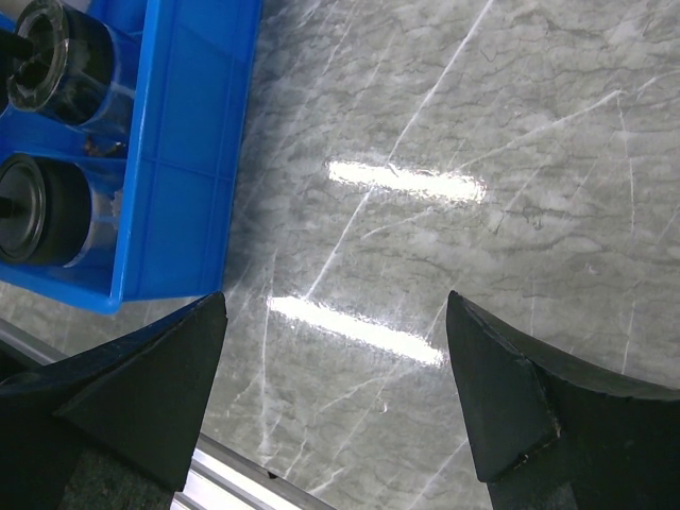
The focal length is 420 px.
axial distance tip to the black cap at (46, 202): 7.5 cm
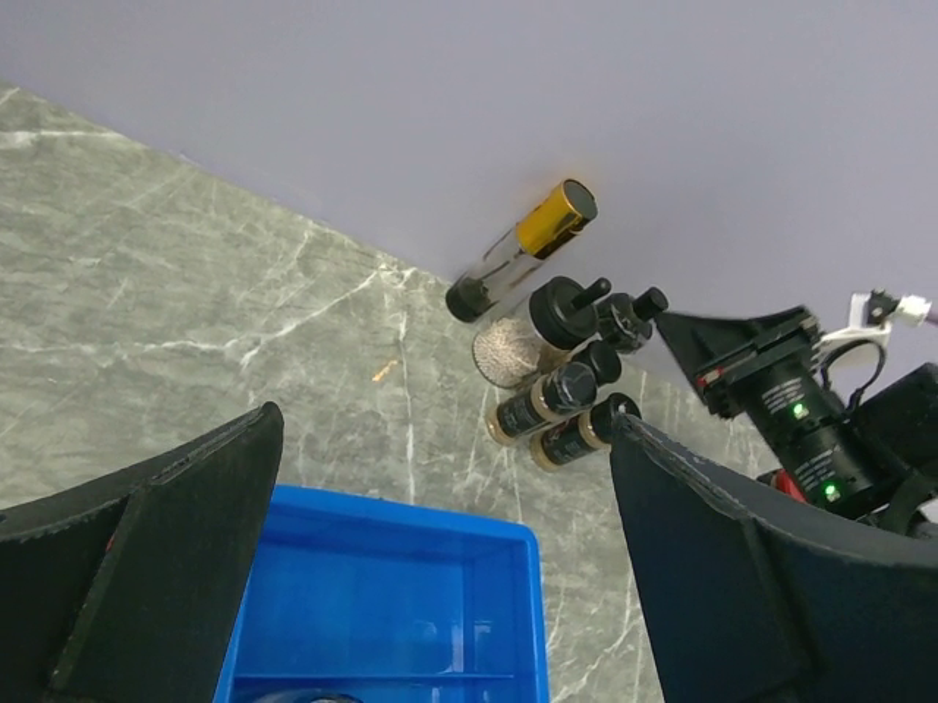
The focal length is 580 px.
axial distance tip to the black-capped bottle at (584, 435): 18.2 cm
